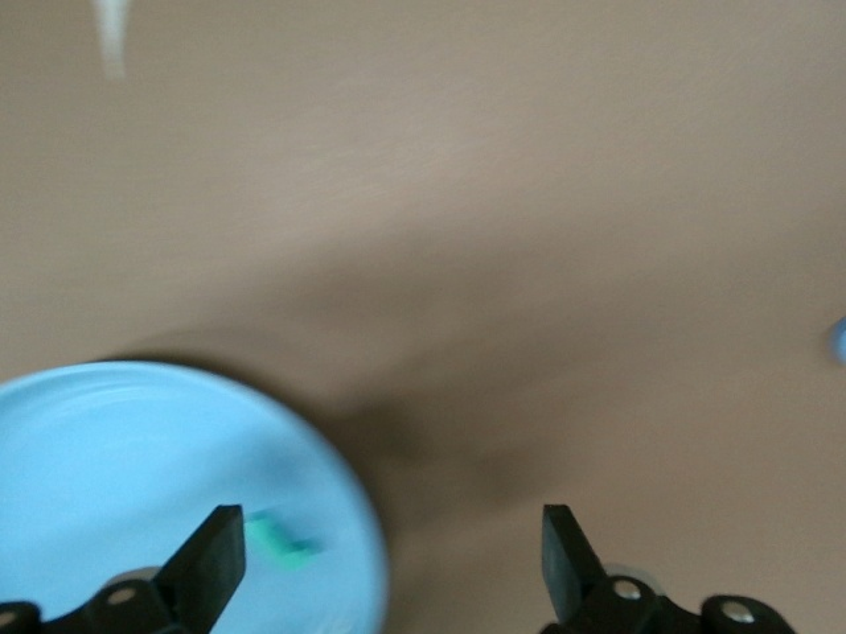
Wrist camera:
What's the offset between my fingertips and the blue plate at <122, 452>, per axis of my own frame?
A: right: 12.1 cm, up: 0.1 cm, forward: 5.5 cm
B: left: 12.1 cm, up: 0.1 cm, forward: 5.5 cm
B
